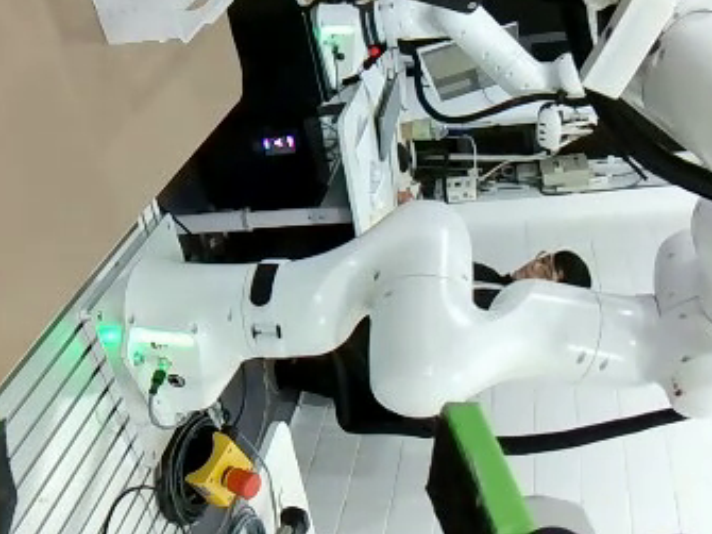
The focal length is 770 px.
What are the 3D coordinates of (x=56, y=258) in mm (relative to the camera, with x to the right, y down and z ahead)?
(-215, -5, 526)

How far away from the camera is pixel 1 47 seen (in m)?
0.468

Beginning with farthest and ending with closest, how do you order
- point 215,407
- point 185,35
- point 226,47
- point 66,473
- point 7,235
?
point 215,407 → point 226,47 → point 66,473 → point 185,35 → point 7,235

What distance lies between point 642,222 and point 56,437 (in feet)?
14.179

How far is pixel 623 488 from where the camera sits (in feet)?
9.341

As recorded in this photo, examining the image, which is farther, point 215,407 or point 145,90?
point 215,407

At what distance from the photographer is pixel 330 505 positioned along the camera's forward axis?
9.803ft

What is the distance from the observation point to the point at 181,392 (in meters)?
0.888

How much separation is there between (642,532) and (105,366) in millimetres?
2446

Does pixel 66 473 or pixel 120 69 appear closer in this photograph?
pixel 120 69

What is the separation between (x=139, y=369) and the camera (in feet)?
2.790

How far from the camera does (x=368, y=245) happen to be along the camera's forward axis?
83.2 centimetres

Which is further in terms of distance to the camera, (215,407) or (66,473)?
(215,407)

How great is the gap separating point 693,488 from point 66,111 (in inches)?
113.00

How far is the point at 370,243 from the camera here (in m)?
0.835

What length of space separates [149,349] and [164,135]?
26.8 centimetres

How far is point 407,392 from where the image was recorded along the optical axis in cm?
76.0

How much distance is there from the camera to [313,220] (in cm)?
207.6

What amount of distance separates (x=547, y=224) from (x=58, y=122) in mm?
4449

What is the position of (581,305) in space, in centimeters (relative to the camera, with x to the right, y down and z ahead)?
(23.5, 4.1, 77.9)

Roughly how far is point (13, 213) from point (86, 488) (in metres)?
0.415

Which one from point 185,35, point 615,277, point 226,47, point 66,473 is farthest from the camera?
point 615,277

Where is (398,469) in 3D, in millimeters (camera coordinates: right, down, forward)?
(189, 824, 3087)
